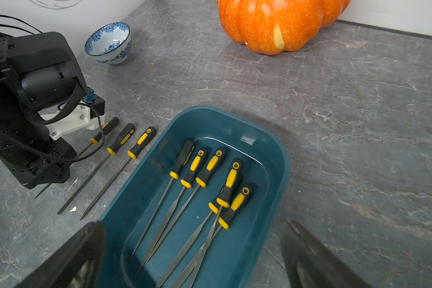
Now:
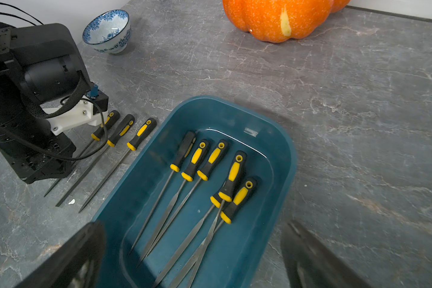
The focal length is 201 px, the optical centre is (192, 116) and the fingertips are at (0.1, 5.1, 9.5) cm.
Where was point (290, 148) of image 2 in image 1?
[284, 156]
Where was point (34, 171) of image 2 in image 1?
[35, 176]
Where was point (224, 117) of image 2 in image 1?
[221, 126]
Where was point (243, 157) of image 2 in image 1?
[240, 164]
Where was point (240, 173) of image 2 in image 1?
[237, 179]
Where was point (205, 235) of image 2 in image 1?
[203, 240]
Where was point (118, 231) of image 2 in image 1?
[119, 237]
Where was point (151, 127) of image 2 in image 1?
[151, 136]
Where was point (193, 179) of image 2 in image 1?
[191, 186]
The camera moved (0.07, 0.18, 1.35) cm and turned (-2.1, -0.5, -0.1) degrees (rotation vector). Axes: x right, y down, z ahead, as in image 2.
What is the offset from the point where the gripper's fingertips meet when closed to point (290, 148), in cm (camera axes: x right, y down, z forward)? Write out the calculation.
In image 1: (284, 156)
Lens distortion: small
With the camera's turn undone = (284, 156) rotated by (2.1, 0.5, 0.1) degrees = (285, 149)
Shift in x = 285 - 290 = -5 px, too small to triangulate
Estimated depth ≈ 21.3 cm
Right of the camera ≈ 10.4 cm
Down from the camera ≈ 3.2 cm
Offset = (right, down, depth) - fingertips = (10.4, 3.2, 21.3) - (0.1, 5.1, 9.5) = (10.3, -1.9, 11.8) cm
Between the fingers? no
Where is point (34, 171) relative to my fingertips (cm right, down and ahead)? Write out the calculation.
In image 1: (35, 176)
Lens distortion: small
With the camera's turn undone = (35, 176) rotated by (2.1, 0.5, 0.1) degrees = (39, 167)
Shift in x = 39 - 34 = 5 px, too small to triangulate
Estimated depth ≈ 24.5 cm
Right of the camera ≈ -19.2 cm
Down from the camera ≈ 6.3 cm
Offset = (right, down, depth) - fingertips = (-19.2, 6.3, 24.5) - (0.1, 5.1, 9.5) = (-19.3, 1.2, 15.0) cm
Between the fingers? no
